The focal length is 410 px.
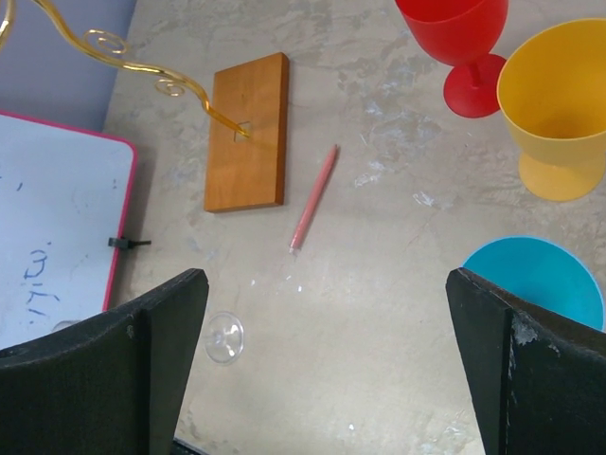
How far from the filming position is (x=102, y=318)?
3.95 inches

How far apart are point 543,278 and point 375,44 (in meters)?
0.358

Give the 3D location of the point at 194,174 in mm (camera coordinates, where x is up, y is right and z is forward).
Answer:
(79, -162, 632)

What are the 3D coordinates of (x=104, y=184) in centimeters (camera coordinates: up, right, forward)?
(6.5, -29.9, 64.1)

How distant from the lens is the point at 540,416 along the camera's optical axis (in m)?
0.081

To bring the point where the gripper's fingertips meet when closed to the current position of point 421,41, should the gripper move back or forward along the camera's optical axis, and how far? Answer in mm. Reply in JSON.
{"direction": "forward", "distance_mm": 183}

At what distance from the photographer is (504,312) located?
9.9 cm

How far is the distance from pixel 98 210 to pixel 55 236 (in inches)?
2.67

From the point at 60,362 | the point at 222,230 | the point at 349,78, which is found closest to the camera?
the point at 60,362

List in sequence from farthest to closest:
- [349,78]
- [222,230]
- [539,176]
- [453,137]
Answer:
[222,230], [349,78], [453,137], [539,176]

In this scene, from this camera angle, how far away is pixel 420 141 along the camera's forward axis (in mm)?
458

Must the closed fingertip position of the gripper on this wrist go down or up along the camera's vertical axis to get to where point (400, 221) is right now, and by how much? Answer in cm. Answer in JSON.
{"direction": "up", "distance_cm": 2.4}

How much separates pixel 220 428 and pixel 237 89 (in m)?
0.456

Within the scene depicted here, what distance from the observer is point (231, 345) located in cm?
54.0

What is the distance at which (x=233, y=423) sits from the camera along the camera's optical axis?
51.7cm

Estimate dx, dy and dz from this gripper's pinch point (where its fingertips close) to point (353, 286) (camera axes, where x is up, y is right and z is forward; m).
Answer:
(-0.050, 0.050, 0.319)

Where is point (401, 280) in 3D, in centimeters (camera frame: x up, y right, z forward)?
(-5.7, 10.8, 44.0)

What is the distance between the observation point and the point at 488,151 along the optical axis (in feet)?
1.375

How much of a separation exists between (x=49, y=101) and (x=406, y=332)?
0.702 metres

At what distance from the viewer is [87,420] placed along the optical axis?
0.259 ft

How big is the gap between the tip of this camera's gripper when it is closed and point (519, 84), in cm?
22.6

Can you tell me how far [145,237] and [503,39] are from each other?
1.842ft

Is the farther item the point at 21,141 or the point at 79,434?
the point at 21,141

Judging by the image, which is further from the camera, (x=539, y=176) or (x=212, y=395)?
(x=212, y=395)

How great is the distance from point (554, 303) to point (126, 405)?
31.6 cm

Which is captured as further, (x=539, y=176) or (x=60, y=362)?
(x=539, y=176)

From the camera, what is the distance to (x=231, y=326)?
21.47 inches
